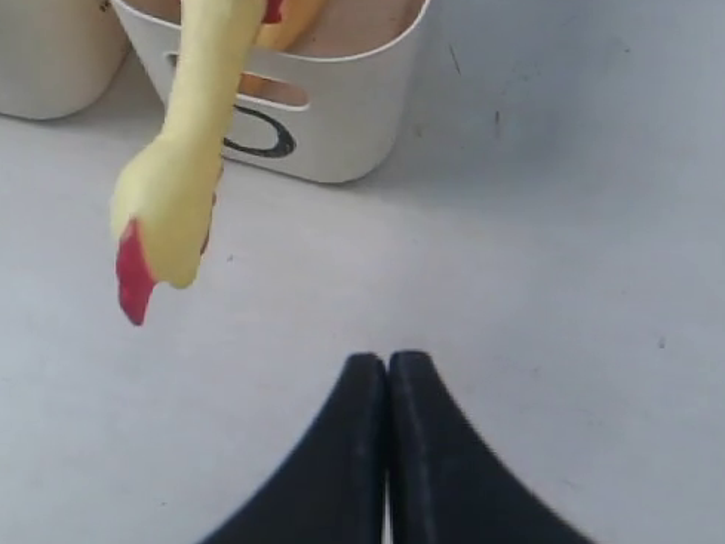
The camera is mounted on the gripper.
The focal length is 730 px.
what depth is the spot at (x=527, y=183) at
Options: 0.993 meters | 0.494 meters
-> 0.494 meters
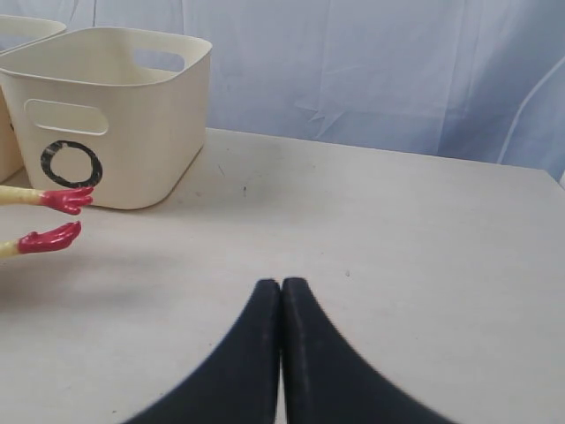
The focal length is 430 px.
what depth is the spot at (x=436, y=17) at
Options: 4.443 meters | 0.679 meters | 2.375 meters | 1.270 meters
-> 0.679 meters
